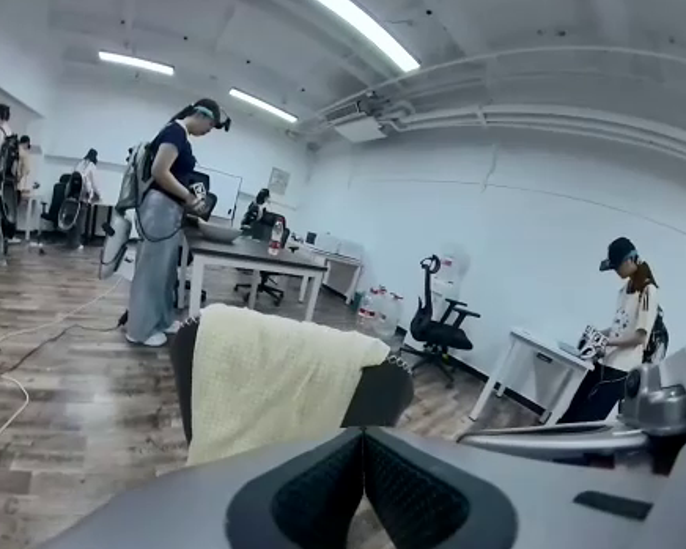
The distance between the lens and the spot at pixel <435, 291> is 2.4 m.
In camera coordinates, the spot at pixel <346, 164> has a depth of 4.5 m.
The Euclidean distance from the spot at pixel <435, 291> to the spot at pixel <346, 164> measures 3.3 m.
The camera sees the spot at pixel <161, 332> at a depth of 1.4 m.
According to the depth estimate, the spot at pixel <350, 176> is 4.4 m from the camera.
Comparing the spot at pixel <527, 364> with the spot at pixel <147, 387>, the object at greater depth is the spot at pixel <527, 364>.
